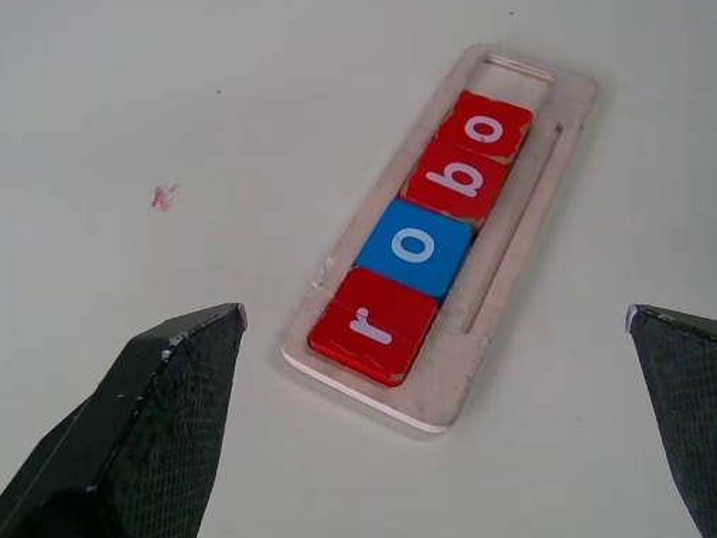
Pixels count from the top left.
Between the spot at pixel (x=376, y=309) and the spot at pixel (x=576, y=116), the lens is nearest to the spot at pixel (x=376, y=309).
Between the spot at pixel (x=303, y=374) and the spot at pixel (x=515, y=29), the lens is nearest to the spot at pixel (x=303, y=374).
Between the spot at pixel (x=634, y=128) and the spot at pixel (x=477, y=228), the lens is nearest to the spot at pixel (x=477, y=228).
